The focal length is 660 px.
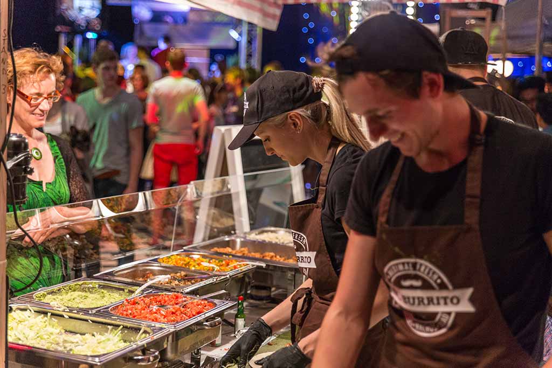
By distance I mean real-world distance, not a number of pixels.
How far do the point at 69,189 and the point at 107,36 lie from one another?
12.7 m

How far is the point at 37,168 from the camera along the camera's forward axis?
339 cm

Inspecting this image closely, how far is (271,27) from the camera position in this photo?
4.49 metres

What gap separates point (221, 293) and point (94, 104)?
12.8 feet

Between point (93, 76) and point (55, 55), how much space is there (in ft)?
19.9

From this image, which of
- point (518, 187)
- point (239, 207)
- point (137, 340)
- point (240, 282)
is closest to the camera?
point (518, 187)

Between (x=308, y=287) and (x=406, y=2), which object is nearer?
(x=308, y=287)

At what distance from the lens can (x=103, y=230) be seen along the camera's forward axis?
3443 millimetres

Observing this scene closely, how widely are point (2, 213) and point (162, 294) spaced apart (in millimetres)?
1339

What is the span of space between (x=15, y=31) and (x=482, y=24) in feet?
12.3

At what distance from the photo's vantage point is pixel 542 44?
176 inches

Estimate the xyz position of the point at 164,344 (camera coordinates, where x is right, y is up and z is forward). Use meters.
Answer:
(-0.42, -0.61, 2.51)

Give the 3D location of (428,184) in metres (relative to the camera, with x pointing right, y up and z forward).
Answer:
(0.33, 0.00, 1.43)

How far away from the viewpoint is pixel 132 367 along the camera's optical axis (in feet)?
7.77

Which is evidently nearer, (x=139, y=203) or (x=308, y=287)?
(x=308, y=287)

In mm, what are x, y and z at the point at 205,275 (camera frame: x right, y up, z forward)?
(-366, -474, 3443)

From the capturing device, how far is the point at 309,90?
2.32 metres

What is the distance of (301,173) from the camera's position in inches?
205

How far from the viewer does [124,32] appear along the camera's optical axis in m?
15.3

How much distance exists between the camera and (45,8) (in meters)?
5.72

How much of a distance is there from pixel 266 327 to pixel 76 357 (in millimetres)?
719

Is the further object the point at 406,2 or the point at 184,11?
the point at 184,11

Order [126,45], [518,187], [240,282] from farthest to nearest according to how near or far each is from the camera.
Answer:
[126,45] > [240,282] > [518,187]
